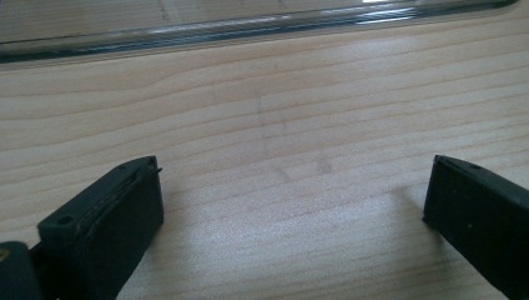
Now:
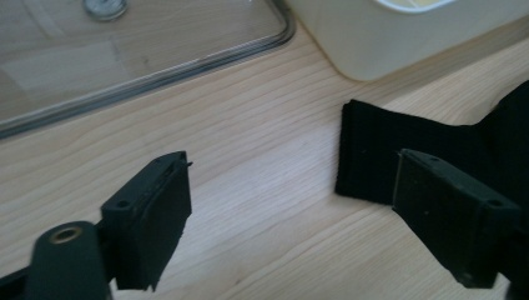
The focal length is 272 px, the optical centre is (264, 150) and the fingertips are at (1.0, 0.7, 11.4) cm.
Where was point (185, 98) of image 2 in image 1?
[332, 56]
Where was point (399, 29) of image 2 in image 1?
out of view
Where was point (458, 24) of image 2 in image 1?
out of view
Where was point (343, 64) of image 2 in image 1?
out of view
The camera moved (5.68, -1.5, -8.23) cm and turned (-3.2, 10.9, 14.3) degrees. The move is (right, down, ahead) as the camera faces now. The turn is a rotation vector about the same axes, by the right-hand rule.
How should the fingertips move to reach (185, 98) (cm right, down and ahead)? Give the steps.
In image 1: (332, 56)
Lens distortion: small
Without the rotation = (332, 56) rotated by (3.2, -10.9, -14.3) degrees = (253, 33)
Shift in x = 253 - 185 = 68 px
Pixels from centre = 253 - 264 = -11 px
Depth = (focal length * move right - pixels from centre * move ahead) / shift = (272 * 5.68 - (-11) * (-8.23)) / 68 = (1544.96 - 90.53) / 68 = 1454.43 / 68 = 21.4 cm
Right of the camera = (x - centre x) * depth / focal length = (185 - 264) * 21.4 / 272 = -6.2 cm
Down from the camera = (y - centre y) * depth / focal length = (98 - 150) * 21.4 / 272 = -4.1 cm
Offset = (right, down, depth) - fingertips = (-6.2, -4.1, 21.4) - (1.0, 0.7, 11.4) = (-7.2, -4.8, 10.0) cm
Is that point where the fingertips would close? no
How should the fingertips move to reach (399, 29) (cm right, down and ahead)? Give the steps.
In image 1: out of view, so can't triangulate
Depth: about 17.0 cm
Right of the camera = (x - centre x) * depth / focal length = (399 - 264) * 17.0 / 272 = 8.4 cm
Down from the camera = (y - centre y) * depth / focal length = (29 - 150) * 17.0 / 272 = -7.6 cm
Offset = (right, down, depth) - fingertips = (8.4, -7.6, 17.0) - (1.0, 0.7, 11.4) = (7.4, -8.3, 5.6) cm
Is that point where the fingertips would close? no
